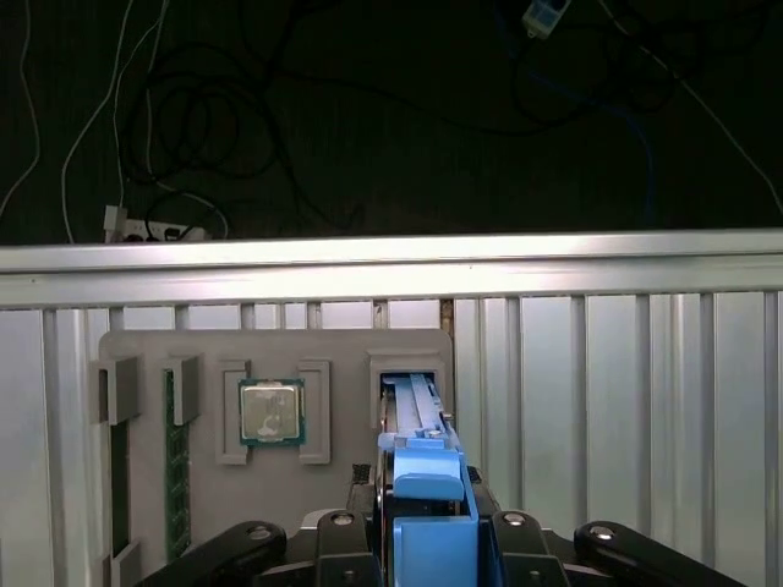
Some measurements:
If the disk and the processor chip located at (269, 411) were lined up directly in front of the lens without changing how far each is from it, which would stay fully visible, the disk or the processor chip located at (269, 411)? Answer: The disk
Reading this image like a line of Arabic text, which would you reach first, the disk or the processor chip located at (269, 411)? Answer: The disk
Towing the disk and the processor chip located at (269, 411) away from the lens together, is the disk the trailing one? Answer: Yes
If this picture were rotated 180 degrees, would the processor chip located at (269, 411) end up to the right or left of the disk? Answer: Right
